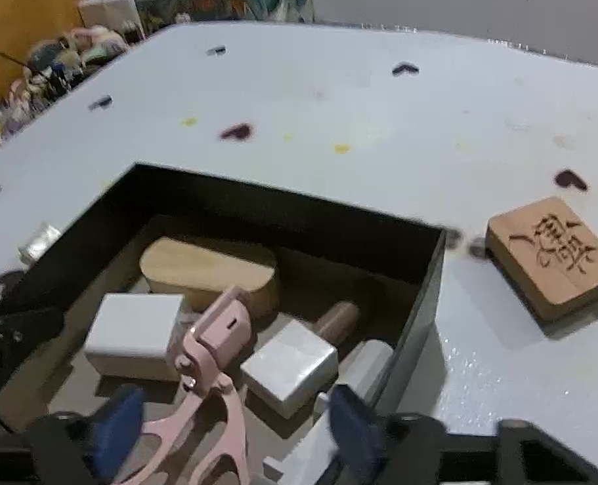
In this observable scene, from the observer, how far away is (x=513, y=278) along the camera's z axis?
0.273 m

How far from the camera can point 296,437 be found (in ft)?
0.736

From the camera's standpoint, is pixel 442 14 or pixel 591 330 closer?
pixel 591 330

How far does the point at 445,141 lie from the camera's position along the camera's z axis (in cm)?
39.0

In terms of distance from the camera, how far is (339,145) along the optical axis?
40.2 centimetres

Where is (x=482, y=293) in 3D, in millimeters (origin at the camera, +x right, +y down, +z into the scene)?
(110, 29, 276)

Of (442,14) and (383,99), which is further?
(442,14)

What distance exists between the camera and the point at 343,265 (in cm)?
27.2

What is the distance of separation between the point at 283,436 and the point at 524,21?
110.3cm

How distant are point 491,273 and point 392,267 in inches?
3.04

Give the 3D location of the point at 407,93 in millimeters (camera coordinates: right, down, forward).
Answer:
(107, -145, 453)

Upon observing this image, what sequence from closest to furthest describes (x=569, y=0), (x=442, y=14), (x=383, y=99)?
(x=383, y=99), (x=569, y=0), (x=442, y=14)

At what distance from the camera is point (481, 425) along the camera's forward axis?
0.218 m

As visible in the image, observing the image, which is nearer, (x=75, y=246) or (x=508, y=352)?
(x=508, y=352)

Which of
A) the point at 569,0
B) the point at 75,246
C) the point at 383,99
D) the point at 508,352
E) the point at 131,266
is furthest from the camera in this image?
the point at 569,0

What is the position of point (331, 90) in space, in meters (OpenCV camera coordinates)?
(0.034, -0.152, 0.475)

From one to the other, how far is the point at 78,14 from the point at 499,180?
4.098 feet

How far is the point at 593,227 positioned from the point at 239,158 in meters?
0.286

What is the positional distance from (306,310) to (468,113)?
0.258 metres

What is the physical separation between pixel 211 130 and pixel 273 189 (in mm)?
216

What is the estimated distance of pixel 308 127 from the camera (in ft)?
1.405

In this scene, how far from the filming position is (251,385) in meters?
0.236

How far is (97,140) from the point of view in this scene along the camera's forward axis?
473 mm
